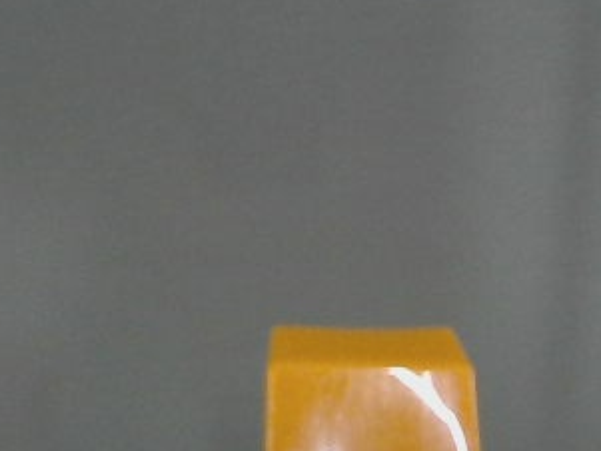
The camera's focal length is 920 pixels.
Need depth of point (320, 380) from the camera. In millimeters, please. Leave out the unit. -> 136
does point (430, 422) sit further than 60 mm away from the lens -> Yes.
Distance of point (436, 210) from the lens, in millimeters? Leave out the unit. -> 240
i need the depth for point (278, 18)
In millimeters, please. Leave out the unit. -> 235
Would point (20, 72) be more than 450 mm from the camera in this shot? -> No.
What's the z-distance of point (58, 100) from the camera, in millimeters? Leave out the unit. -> 246
